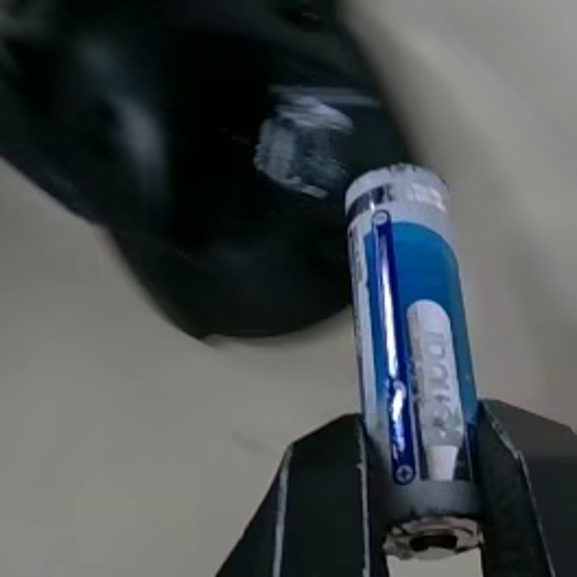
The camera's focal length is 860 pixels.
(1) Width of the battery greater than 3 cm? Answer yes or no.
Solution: No.
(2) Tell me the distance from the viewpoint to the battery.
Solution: Approximately 10.5 cm.
